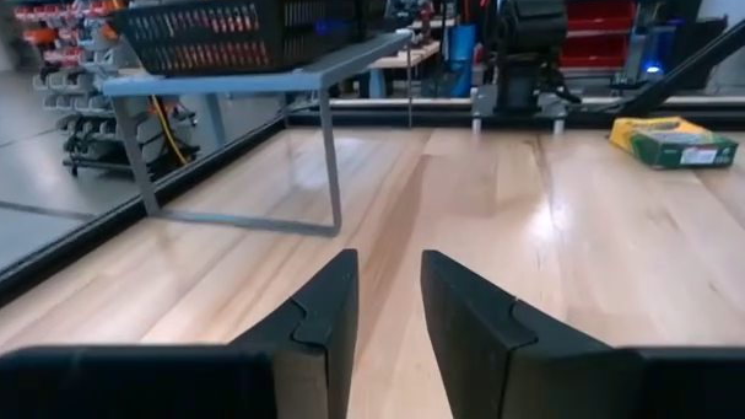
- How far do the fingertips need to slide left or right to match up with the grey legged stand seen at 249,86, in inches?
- Left 3.6 in
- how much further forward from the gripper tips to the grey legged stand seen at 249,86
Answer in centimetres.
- 21.9 cm
